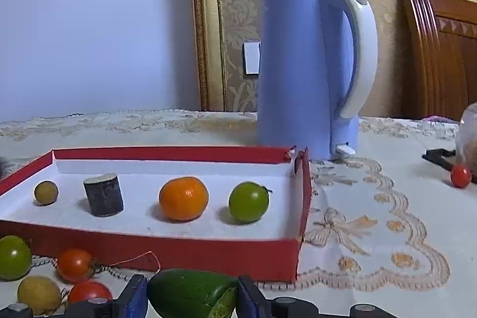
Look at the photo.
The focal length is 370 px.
Planning a pinch grasp on the green fruit near (248,202): how wide is it?
roughly 3.5 cm
Tell me how far it is between the small tan fruit near (45,192) and the red tomato near (461,176).
roughly 47.1 cm
What's the z-distance of the blue kettle from the camera?
roughly 41.2 cm
Give an estimate of the distance between the red tray near (147,249) and the yellow fruit near (39,294).
roughly 8.0 cm
From the camera's point of view, is the small tan fruit near (45,192) or the green fruit near (248,202) farther away?
the small tan fruit
As seen in the photo, which lies farther from the camera: the yellow fruit near (39,294) or the red tray?
the red tray
